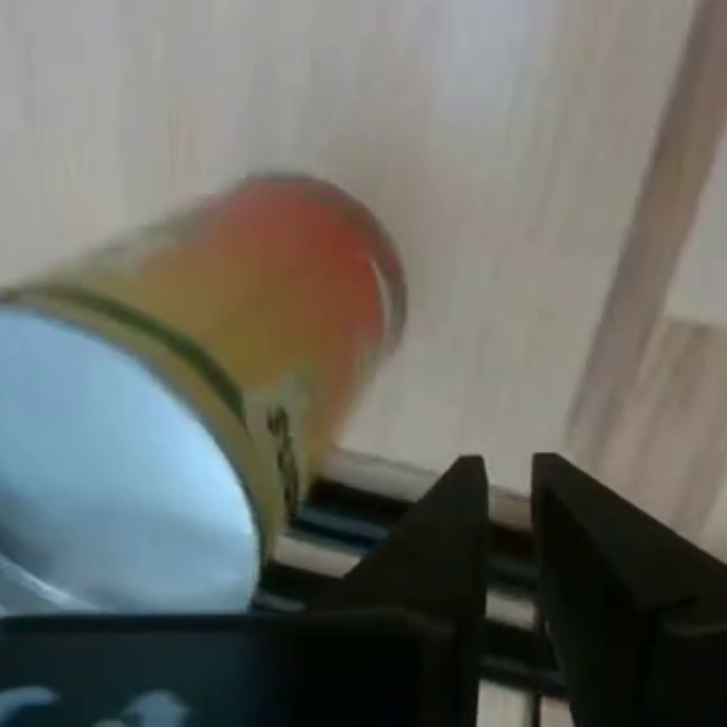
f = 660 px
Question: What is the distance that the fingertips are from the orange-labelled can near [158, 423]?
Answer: It measures 5.6cm.

